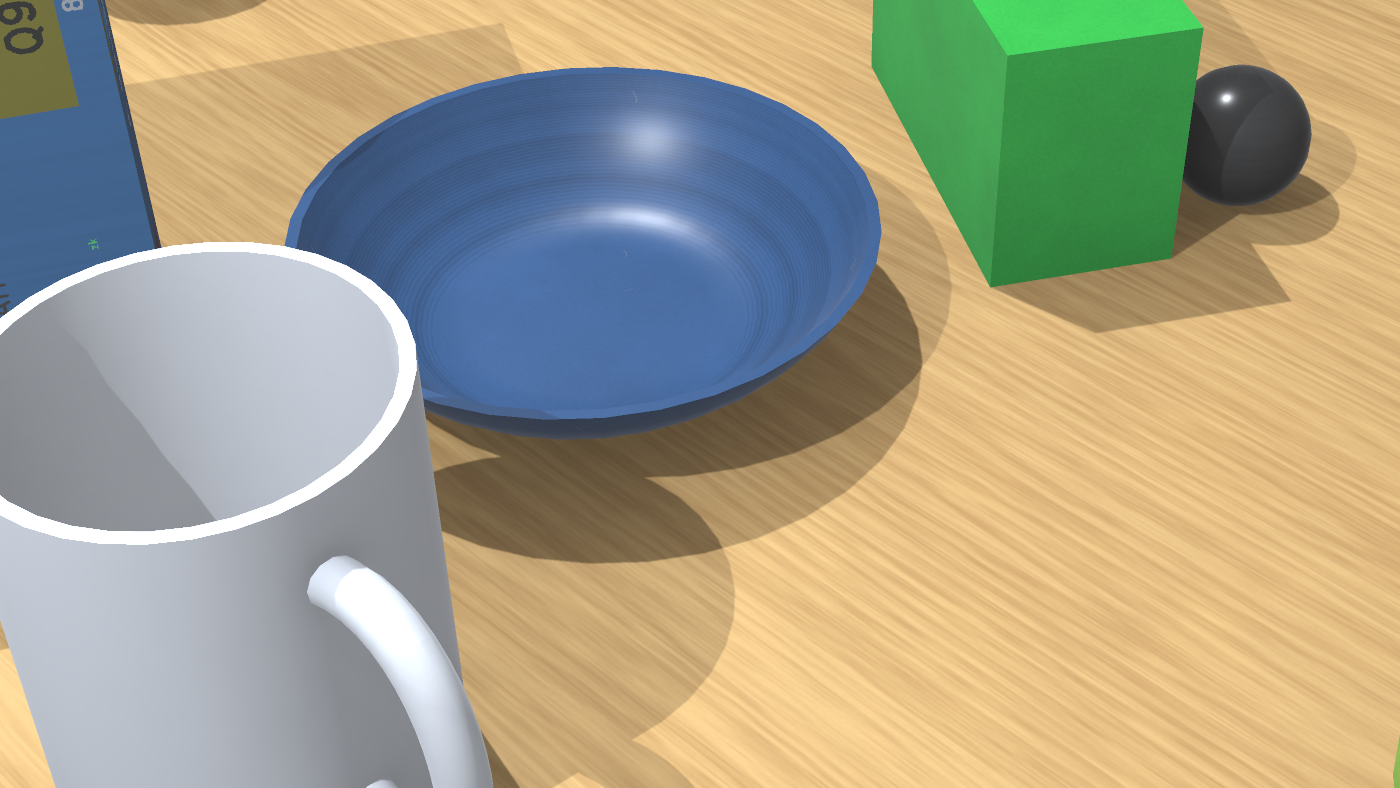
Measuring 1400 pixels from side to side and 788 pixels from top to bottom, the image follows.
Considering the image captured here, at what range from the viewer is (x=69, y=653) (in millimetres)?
370

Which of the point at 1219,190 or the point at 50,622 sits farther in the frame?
the point at 1219,190

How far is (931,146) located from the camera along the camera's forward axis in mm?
594

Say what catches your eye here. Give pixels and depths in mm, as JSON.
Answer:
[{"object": "ball", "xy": [1245, 136], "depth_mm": 559}, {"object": "block", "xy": [1047, 123], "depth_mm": 532}]

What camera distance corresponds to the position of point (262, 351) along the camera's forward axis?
1.388 ft

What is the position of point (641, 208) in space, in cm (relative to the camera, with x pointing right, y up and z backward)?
(-1.5, 4.9, -57.9)

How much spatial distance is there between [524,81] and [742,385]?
13.9 centimetres

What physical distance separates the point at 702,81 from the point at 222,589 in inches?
10.30

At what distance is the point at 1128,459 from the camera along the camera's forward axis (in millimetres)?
509

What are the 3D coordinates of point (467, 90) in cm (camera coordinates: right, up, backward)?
(-6.1, 8.0, -57.8)

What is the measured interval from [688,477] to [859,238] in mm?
73

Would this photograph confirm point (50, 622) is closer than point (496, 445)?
Yes

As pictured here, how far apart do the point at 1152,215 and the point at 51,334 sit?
0.930 ft

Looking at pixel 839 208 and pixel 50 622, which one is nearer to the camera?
pixel 50 622

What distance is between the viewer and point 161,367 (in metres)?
0.422

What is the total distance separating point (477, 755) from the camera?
35.9cm

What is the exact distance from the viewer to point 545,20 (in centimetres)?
66.9

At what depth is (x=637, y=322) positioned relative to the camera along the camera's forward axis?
0.547 metres
